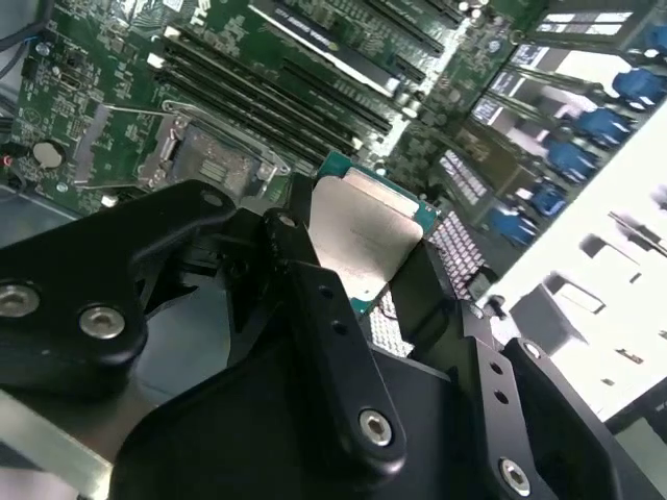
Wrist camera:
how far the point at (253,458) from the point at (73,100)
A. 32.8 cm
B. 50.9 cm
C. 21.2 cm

A.

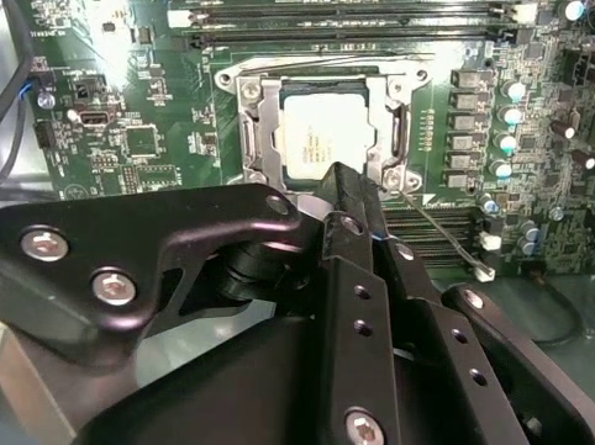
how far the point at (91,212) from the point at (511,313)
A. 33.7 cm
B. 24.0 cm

B.

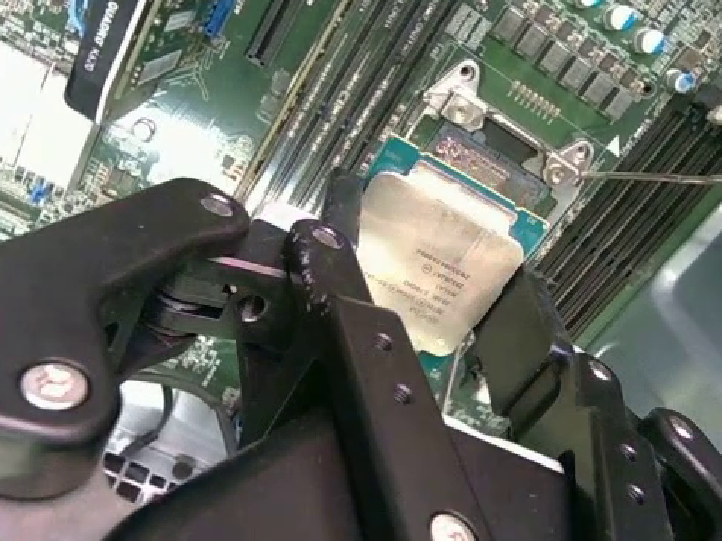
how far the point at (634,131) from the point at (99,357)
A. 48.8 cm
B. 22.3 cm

B.

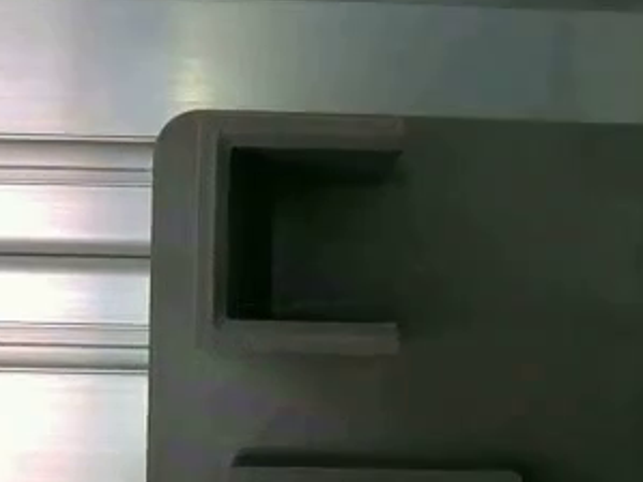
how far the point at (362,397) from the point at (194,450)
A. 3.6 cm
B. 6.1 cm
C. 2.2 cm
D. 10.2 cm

A.

